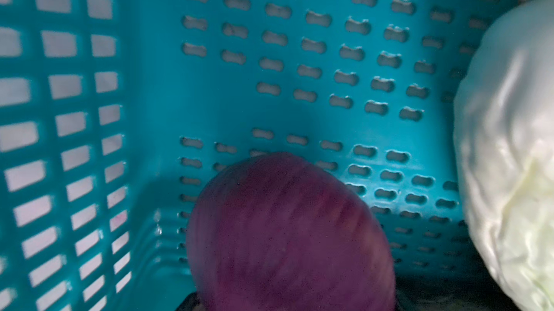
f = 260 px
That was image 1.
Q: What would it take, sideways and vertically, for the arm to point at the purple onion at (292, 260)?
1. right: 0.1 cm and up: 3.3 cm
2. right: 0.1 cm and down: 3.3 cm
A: 1
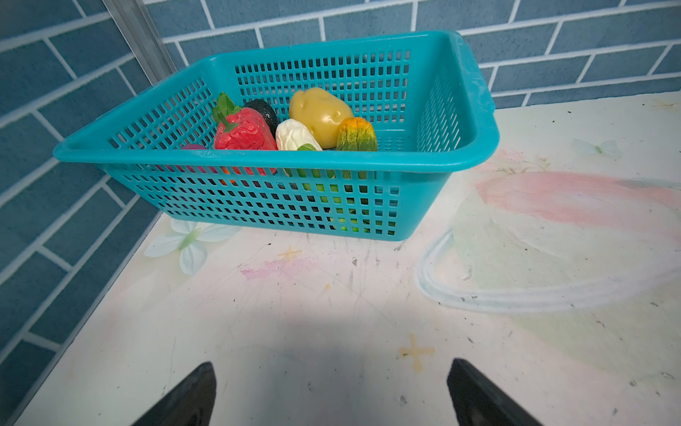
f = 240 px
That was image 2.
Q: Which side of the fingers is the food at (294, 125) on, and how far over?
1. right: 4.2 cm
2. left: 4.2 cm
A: 2
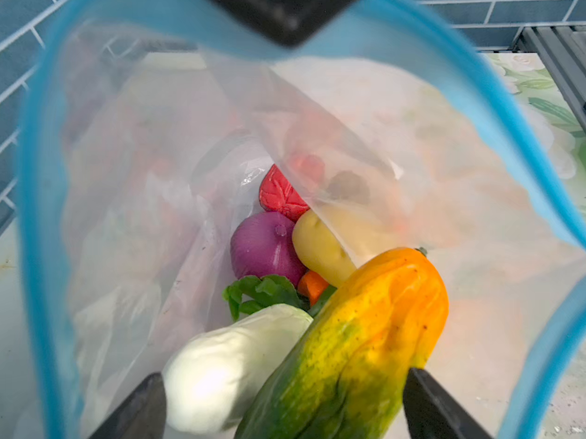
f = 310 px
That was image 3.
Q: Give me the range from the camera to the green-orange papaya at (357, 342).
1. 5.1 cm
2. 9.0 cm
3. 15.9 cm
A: 2
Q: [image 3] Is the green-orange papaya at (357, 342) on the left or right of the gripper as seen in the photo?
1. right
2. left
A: 1
